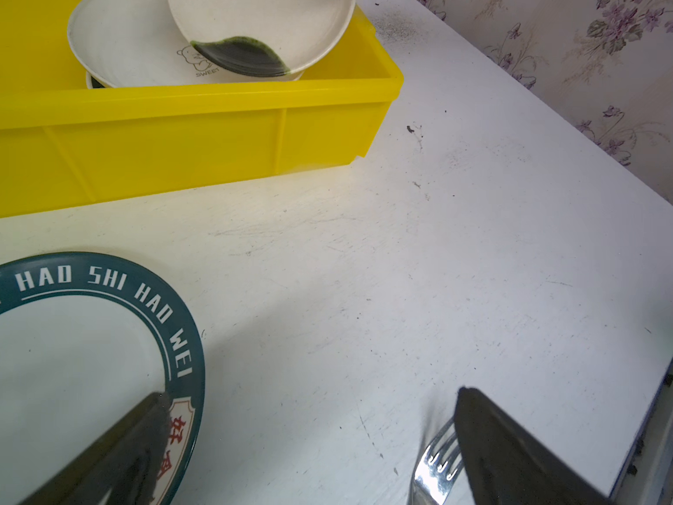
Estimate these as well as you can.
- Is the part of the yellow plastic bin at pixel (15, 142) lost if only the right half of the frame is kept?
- Yes.
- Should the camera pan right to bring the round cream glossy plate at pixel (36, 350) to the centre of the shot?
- No.
